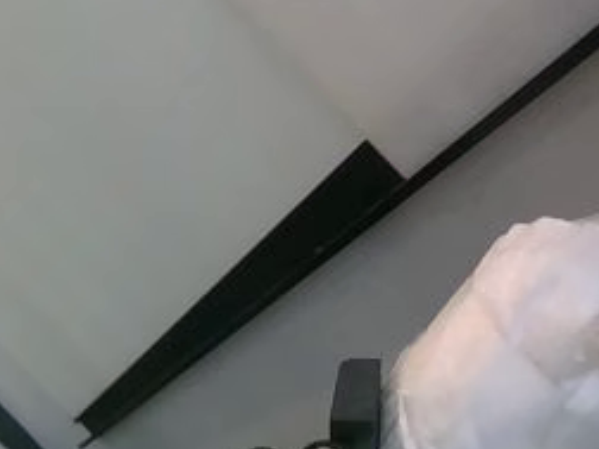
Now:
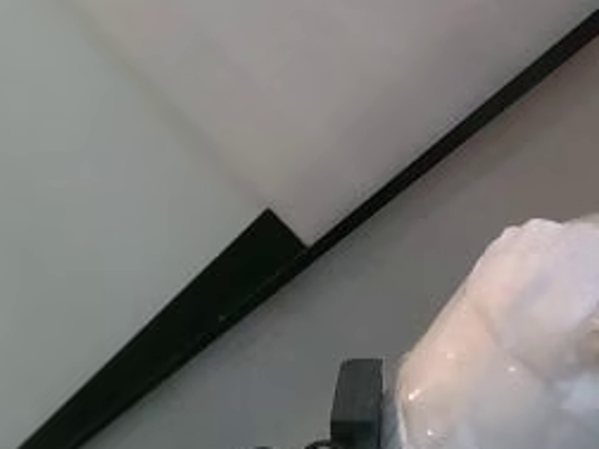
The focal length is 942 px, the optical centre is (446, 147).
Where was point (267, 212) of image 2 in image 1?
[365, 144]
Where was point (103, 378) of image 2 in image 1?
[205, 307]
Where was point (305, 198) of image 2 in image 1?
[400, 131]
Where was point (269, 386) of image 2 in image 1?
[366, 318]
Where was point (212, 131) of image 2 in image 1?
[310, 63]
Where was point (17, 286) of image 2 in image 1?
[123, 216]
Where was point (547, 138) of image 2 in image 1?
out of view
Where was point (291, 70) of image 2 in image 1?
out of view
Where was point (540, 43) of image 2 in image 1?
out of view
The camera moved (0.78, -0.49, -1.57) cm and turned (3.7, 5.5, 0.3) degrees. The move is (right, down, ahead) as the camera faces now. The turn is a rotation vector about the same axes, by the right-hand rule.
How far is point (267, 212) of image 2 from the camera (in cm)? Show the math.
Same point in image 1: (365, 144)
Lens distortion: small
With the camera's turn undone = (365, 144) rotated by (-3.7, -5.5, -0.3) degrees = (273, 206)
Shift in x = 273 − 267 = 6 px, too small to triangulate
Depth ≈ 76.4 cm
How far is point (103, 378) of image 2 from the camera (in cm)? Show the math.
Same point in image 1: (205, 307)
Lens distortion: small
With the camera's turn undone = (205, 307) rotated by (-3.7, -5.5, -0.3) degrees = (103, 378)
Shift in x = 103 − 103 = 0 px, too small to triangulate
Depth ≈ 108.1 cm
